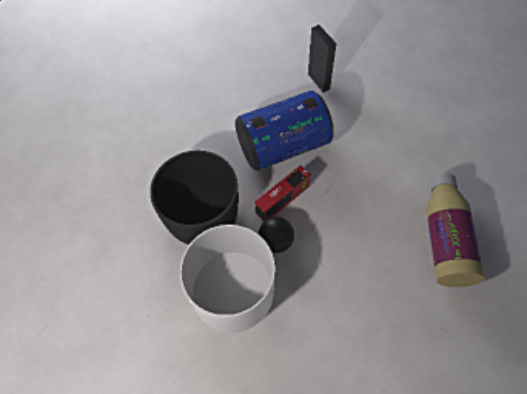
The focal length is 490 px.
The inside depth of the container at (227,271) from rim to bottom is 73 millimeters.
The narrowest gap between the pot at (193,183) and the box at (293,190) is 19 millimeters.
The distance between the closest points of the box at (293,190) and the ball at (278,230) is 6 millimeters.
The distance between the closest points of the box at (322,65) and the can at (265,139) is 45 millimeters.
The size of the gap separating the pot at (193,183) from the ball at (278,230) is 32 millimeters.
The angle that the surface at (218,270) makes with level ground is 0°.
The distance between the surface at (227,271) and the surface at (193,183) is 126 millimeters.
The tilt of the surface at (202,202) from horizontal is 0°.
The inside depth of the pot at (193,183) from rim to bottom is 62 millimeters.
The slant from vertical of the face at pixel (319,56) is 1°.
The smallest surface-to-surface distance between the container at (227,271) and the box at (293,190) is 44 millimeters.
